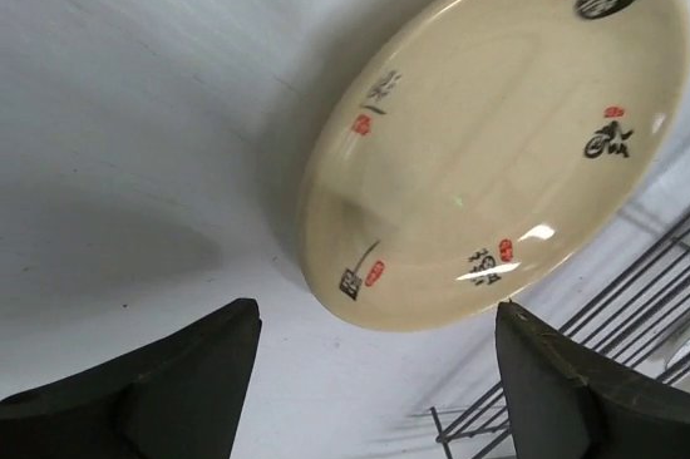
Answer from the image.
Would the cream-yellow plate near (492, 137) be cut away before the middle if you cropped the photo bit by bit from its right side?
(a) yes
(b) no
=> (a)
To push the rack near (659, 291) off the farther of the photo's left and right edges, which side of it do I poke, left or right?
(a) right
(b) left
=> (a)
